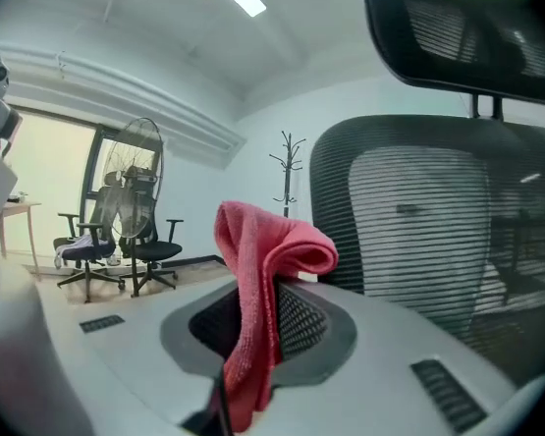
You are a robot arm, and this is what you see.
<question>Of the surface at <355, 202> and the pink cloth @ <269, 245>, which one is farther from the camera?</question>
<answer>The surface at <355, 202>, by depth.</answer>
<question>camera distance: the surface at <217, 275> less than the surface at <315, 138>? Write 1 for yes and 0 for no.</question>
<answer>0</answer>
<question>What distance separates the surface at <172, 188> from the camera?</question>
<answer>Close to 179.2 cm.</answer>
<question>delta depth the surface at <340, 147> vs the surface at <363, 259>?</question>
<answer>Close to 2.4 cm.</answer>
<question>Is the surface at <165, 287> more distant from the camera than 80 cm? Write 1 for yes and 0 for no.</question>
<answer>1</answer>
